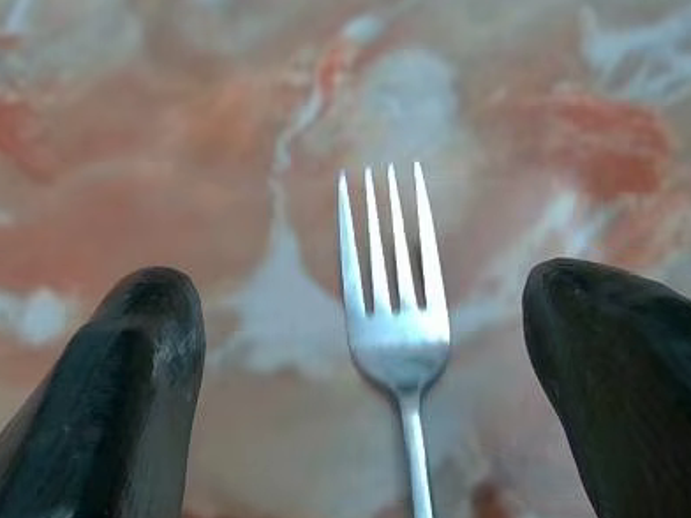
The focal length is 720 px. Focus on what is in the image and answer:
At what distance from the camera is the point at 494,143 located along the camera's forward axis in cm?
20.2

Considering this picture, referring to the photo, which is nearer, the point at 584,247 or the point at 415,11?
the point at 584,247

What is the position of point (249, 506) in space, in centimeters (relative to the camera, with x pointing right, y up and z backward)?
(-2.0, -5.1, -14.8)

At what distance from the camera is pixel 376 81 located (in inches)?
8.77

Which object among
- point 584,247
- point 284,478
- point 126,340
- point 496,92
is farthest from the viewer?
point 496,92

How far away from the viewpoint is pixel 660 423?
2.89 inches

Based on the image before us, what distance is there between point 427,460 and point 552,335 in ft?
0.193

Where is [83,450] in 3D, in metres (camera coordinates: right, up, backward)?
(-0.023, -0.017, -0.061)

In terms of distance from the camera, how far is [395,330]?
16.7 centimetres

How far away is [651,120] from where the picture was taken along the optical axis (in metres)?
0.204

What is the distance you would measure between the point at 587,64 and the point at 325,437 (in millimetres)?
140

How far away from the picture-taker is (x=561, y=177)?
194 mm

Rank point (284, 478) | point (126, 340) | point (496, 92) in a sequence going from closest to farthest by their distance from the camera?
point (126, 340)
point (284, 478)
point (496, 92)

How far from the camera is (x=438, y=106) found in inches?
8.40

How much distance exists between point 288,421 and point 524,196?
8.6 centimetres

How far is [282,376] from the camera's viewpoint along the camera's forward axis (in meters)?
0.165

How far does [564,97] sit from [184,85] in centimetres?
11.9

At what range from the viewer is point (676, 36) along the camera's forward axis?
0.733 ft

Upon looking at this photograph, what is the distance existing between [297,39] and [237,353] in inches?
4.73

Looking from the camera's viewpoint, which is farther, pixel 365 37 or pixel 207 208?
pixel 365 37

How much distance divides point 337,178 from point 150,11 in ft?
0.383

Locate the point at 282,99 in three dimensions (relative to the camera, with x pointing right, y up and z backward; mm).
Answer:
(-20, 50, -222)

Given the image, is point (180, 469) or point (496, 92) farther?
point (496, 92)
